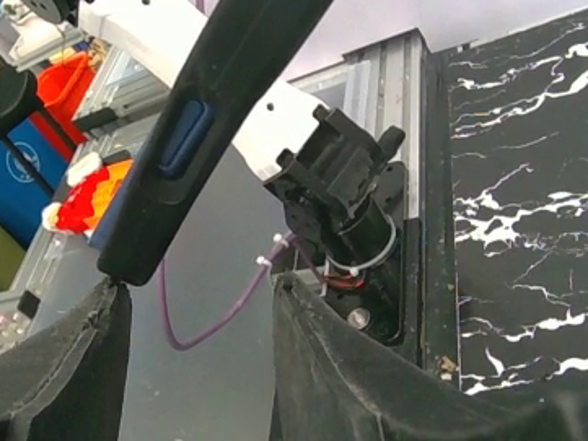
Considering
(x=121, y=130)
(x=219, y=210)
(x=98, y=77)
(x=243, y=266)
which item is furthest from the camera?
(x=98, y=77)

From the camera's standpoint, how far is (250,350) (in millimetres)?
585

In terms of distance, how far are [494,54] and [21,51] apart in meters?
1.068

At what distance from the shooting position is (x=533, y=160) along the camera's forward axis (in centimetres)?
57.0

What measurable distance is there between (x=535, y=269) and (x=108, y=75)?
83.9 centimetres

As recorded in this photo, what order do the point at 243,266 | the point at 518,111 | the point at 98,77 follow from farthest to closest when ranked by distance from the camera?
the point at 98,77 → the point at 243,266 → the point at 518,111

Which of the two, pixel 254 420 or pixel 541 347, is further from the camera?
pixel 254 420

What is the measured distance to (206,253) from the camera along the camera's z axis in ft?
2.310

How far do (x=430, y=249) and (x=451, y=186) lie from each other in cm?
7.0

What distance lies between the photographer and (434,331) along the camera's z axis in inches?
20.21

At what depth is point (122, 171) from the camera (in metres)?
0.811

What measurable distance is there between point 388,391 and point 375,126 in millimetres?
640

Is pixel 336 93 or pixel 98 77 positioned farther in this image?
pixel 98 77

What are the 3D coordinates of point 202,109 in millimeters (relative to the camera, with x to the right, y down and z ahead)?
(-13, -16, 92)

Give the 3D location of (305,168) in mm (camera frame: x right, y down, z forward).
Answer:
(7, -39, 476)

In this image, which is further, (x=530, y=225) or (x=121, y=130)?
(x=121, y=130)

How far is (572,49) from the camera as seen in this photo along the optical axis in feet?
2.066

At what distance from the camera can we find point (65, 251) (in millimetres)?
850

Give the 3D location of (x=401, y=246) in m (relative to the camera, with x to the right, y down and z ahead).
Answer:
(0.091, 0.022, 0.575)

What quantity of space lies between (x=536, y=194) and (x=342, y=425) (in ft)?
1.670

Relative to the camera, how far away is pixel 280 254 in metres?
0.645

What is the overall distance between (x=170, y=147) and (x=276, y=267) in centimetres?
53.9

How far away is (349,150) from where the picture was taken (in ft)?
1.618
